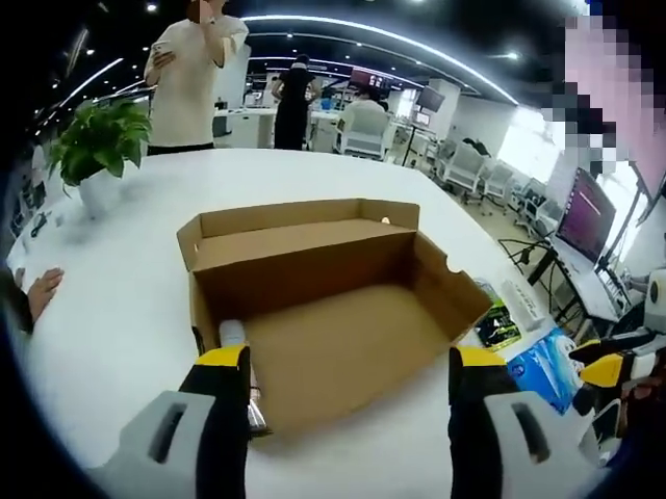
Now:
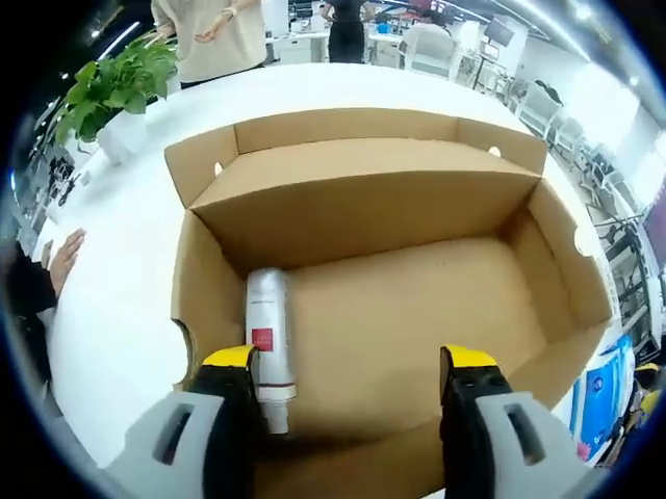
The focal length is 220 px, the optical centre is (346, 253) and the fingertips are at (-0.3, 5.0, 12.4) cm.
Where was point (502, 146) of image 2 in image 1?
[390, 215]
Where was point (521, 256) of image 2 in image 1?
[416, 288]
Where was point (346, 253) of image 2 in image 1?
[283, 305]
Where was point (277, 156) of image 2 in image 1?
[233, 240]
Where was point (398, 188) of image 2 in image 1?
[315, 258]
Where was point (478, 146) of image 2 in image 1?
[374, 218]
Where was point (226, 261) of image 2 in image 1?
[208, 311]
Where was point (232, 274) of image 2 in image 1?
[212, 322]
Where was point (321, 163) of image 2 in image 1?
[259, 246]
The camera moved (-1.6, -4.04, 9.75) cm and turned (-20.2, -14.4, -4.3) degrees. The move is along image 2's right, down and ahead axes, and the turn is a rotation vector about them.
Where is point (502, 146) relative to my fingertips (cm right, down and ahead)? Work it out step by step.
In image 1: (390, 215)
Lens distortion: too large to triangulate
Depth ≈ 18.5 cm
Right of the camera ≈ 18.2 cm
Down from the camera ≈ -12.5 cm
Offset = (right, down, depth) - fingertips = (18.2, -12.5, 18.5) - (-0.3, 5.0, 12.4) = (18.5, -17.5, 6.1) cm
Between the fingers? no
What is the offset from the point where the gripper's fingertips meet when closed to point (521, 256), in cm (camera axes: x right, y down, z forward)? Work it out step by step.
In image 1: (416, 288)
Lens distortion: too large to triangulate
Depth ≈ 18.0 cm
Right of the camera ≈ 18.9 cm
Down from the camera ≈ 0.3 cm
Offset = (right, down, depth) - fingertips = (18.9, 0.3, 18.0) - (-0.3, 5.0, 12.4) = (19.2, -4.7, 5.6) cm
Between the fingers? no
